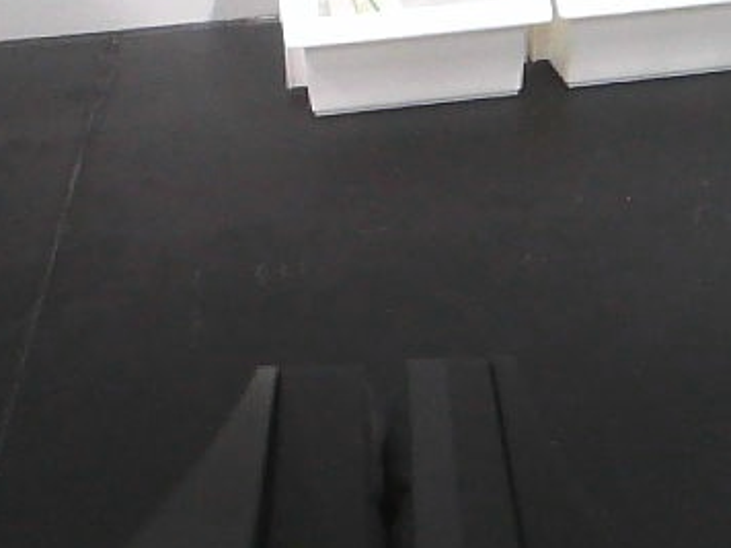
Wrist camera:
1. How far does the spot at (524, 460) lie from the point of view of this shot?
9.5 cm.
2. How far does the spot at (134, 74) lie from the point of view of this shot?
69.2 cm.
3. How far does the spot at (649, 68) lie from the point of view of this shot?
61.6 cm.
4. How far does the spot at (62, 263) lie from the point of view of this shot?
48.6 cm.
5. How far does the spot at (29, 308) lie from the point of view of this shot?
45.5 cm.
